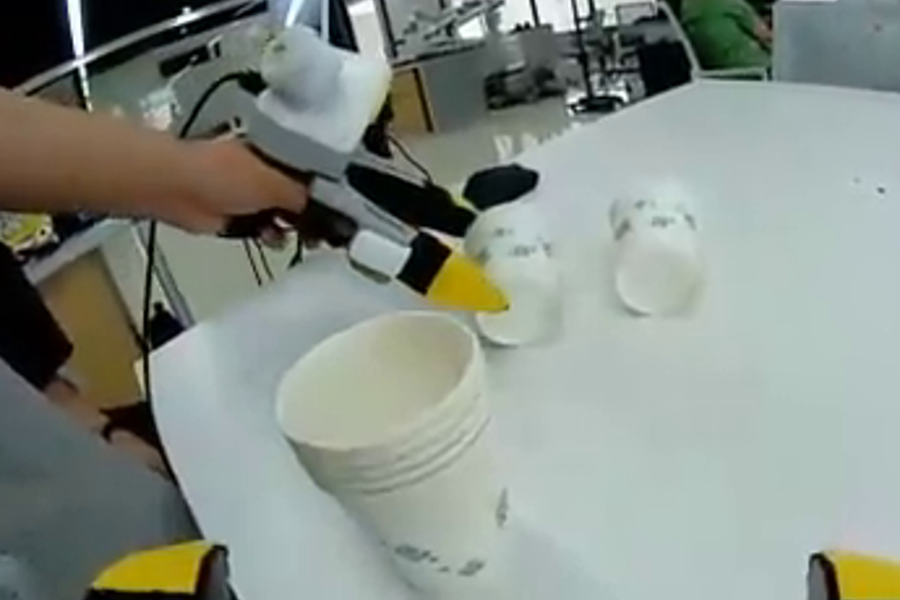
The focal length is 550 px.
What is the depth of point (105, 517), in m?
0.222
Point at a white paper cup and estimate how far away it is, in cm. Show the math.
Location: (507, 241)
Edge pixels: (503, 206), (526, 343)
Size in pixels = √((526 - 503)² + (343 - 206)²) = 139 px
True size ≈ 9.9 cm
Distance = focal length · true size / size in pixels = 550 · 9.9 / 139 = 39.2 cm
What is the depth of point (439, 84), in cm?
469.5
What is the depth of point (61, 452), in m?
0.225
